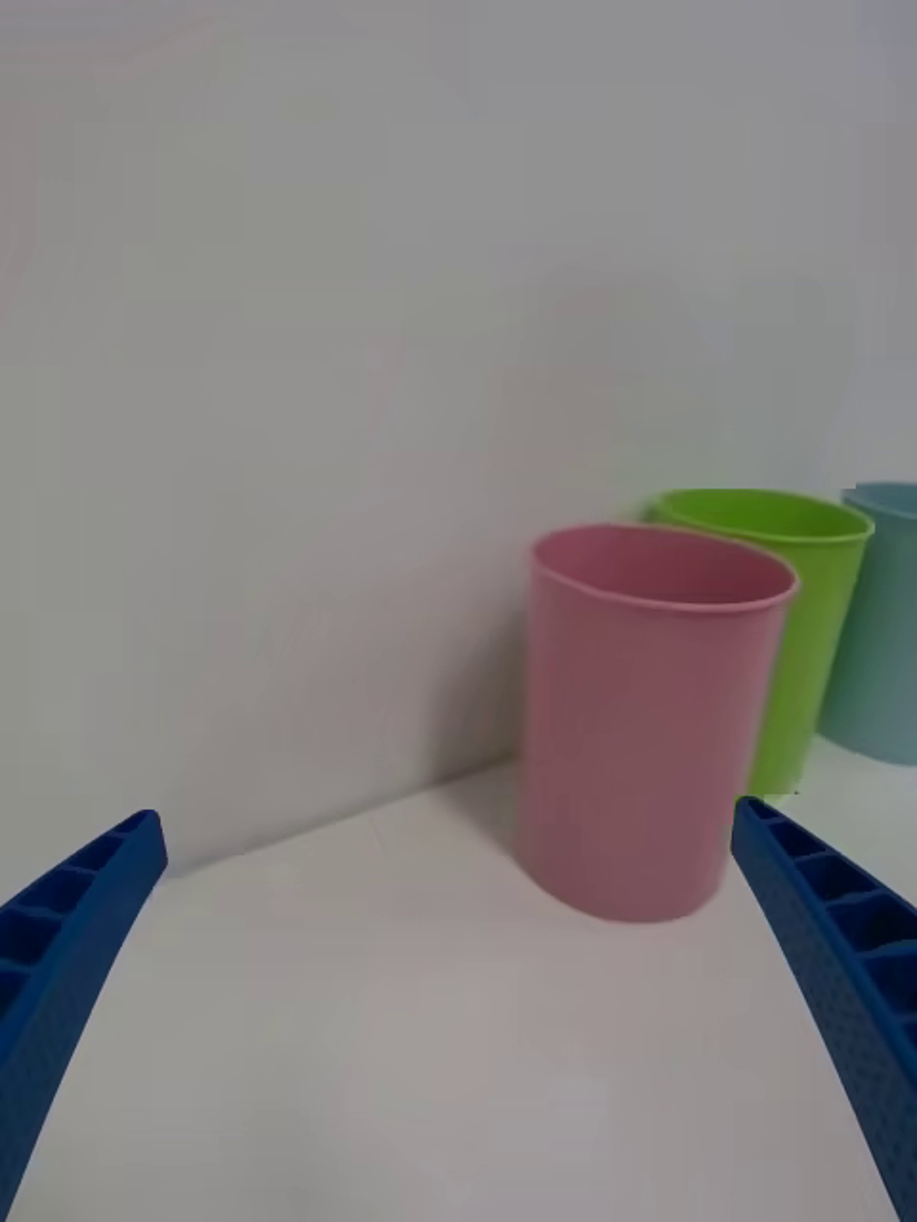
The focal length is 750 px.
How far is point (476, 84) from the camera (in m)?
0.45
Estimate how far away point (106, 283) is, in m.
0.38
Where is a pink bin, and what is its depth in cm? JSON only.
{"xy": [650, 716], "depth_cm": 42.4}
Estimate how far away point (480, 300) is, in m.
0.49
